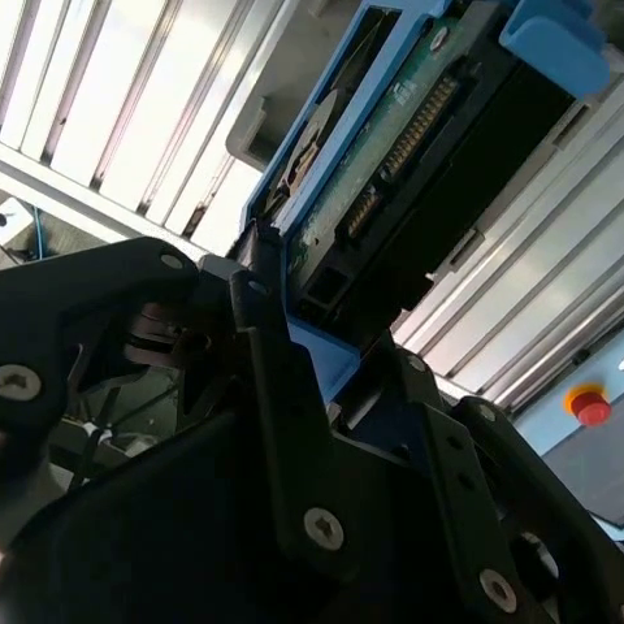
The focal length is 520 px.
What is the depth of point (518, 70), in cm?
9.9
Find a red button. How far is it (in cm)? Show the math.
Location: (590, 406)
Edge pixels: (577, 395), (603, 421)
Span in the image = sqrt((603 - 577)^2 + (421 - 395)^2) = 37 px
Actual span: about 3.1 cm
Distance = focal length * actual span / span in the image = 520 * 3.1 / 37 = 43.6 cm
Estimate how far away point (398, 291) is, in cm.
12.5
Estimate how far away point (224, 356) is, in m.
0.10
